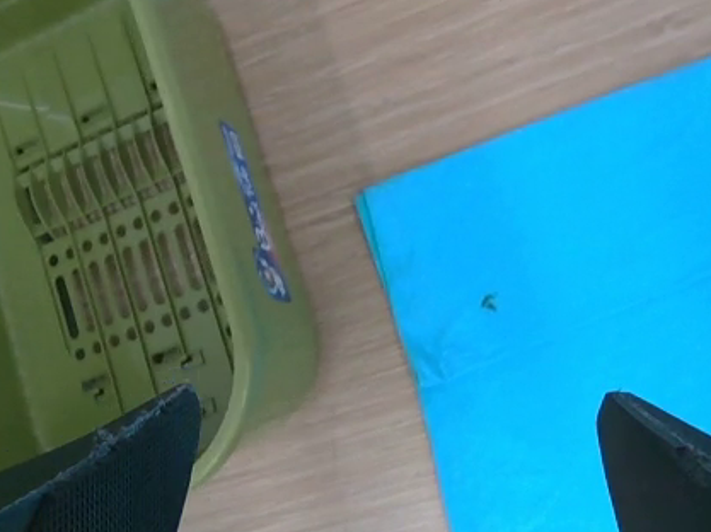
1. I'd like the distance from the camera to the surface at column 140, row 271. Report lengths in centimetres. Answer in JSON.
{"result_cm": 51.6}
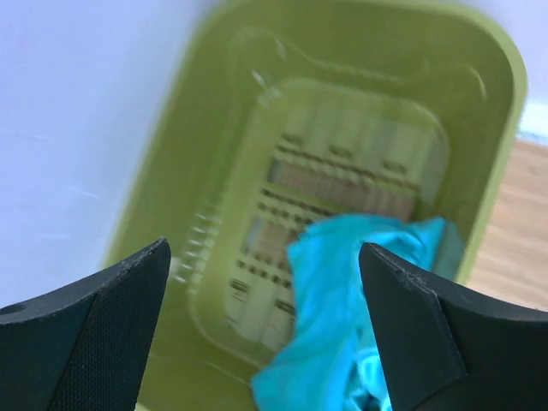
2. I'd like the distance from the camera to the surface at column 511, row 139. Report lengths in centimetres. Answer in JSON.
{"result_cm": 23.2}
